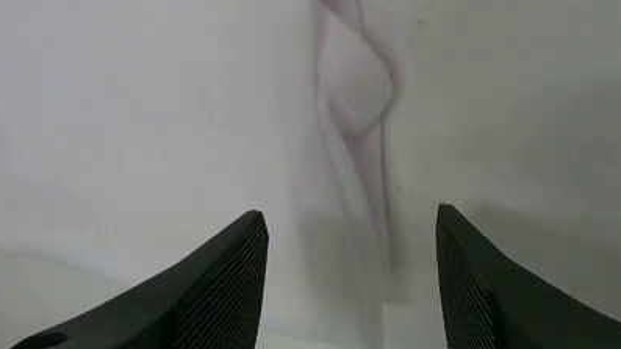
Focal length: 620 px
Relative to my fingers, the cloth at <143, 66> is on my left.
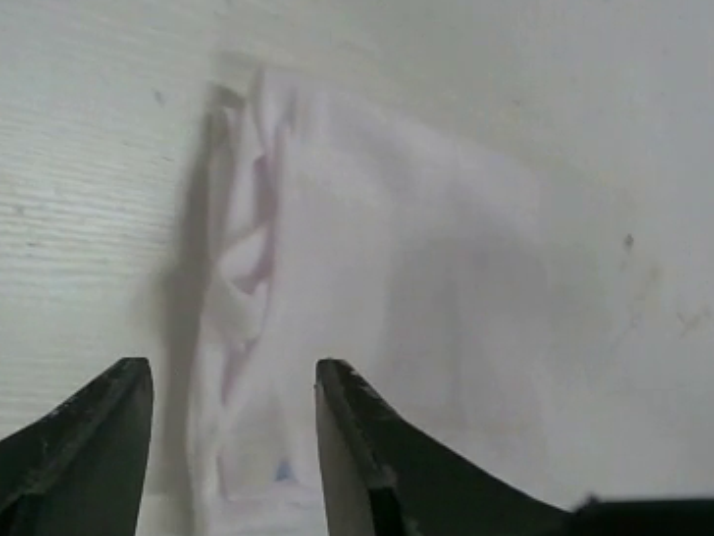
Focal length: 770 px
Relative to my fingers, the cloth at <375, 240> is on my right.
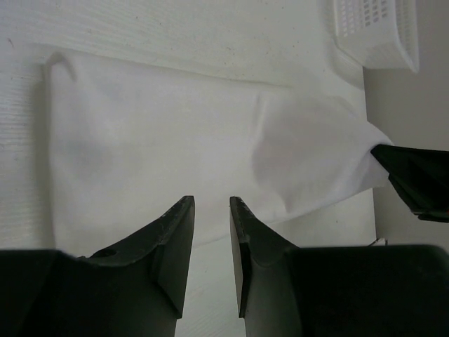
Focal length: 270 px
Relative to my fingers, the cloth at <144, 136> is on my left.
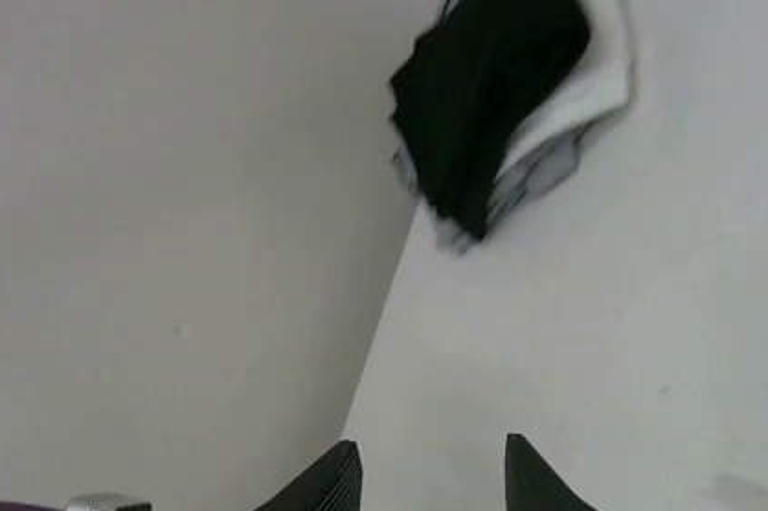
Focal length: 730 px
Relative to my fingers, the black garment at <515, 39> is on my right.
